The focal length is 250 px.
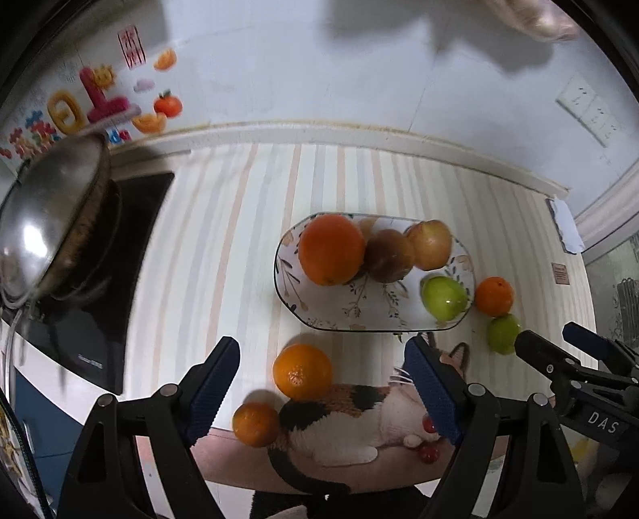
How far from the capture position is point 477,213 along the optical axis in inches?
15.39

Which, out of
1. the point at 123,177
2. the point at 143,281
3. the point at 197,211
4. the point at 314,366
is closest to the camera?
the point at 314,366

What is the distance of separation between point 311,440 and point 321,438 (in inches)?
0.50

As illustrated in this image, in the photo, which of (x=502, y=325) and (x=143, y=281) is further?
(x=143, y=281)

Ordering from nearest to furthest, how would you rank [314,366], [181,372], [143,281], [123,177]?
[314,366], [181,372], [143,281], [123,177]

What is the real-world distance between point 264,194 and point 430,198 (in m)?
0.28

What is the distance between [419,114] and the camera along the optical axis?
0.36 meters

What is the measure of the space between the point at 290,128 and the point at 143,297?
0.37 meters

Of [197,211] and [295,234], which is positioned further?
[197,211]

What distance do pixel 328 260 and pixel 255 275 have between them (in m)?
0.12

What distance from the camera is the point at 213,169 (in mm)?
399

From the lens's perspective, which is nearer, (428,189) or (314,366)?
(314,366)

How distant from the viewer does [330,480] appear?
0.22 m

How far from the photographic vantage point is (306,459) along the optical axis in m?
0.23

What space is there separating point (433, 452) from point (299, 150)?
1.713 feet

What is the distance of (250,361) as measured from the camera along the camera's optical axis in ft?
0.92

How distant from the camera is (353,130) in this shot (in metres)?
0.40

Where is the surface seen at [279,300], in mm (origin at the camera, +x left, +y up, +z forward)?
(51, -52, 313)

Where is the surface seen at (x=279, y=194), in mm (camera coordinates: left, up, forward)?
(63, 103, 380)

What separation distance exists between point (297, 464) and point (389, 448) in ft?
0.39

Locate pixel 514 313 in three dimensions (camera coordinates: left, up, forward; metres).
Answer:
(-0.330, -0.086, 0.316)

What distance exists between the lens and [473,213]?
39.0cm

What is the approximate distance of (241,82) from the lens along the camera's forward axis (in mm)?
312
